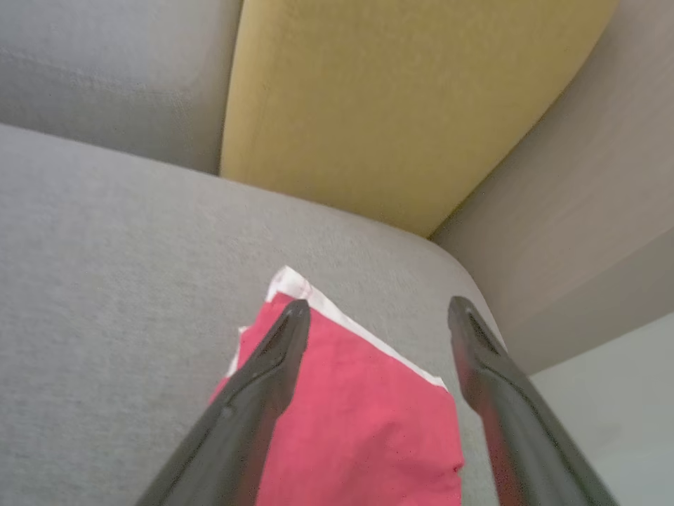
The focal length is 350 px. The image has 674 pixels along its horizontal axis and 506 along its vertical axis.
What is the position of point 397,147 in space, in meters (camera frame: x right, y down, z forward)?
(0.064, -0.111, 0.371)

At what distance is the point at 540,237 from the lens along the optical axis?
360mm

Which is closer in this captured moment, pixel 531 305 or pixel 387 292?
pixel 387 292

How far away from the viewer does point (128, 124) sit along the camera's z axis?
39.3cm

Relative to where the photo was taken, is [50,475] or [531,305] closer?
[50,475]

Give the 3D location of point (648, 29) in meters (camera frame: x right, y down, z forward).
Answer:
(0.285, -0.208, 0.292)

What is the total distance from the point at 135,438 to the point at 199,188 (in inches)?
7.13

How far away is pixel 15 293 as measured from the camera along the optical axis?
17.9cm

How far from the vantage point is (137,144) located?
1.328 ft

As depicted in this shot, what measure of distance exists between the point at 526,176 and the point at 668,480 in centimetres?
43.6

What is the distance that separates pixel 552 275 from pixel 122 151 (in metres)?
0.477

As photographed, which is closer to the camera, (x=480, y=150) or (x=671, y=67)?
(x=671, y=67)

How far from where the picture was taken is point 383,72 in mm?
312

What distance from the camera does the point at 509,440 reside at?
59 millimetres

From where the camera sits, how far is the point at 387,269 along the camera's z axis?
0.312 metres

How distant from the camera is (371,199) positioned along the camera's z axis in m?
0.427

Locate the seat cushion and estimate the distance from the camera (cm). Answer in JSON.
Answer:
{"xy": [64, 282], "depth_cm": 19.3}

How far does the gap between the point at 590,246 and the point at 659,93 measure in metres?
0.144
